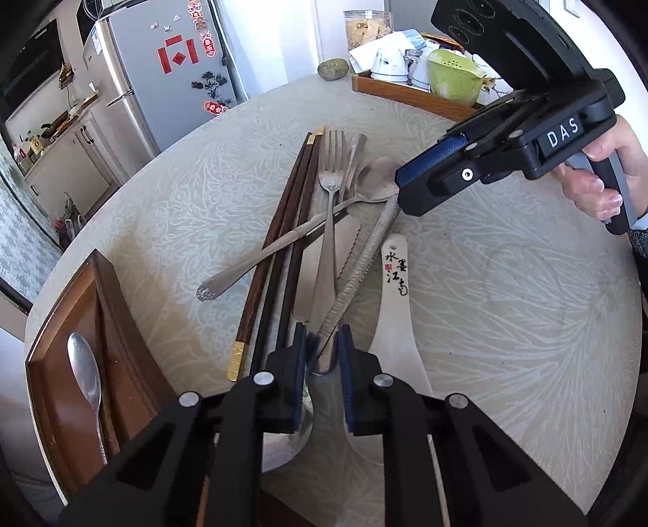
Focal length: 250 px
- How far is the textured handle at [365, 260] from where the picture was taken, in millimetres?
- About 146 mm.
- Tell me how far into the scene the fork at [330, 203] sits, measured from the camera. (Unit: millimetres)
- About 174 mm.
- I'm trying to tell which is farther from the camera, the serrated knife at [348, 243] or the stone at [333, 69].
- The stone.
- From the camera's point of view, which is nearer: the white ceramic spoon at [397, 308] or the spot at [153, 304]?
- The white ceramic spoon at [397, 308].
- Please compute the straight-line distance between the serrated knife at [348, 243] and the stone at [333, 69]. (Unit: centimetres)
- About 39.1 cm.
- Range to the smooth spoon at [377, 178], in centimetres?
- About 17.6 cm.
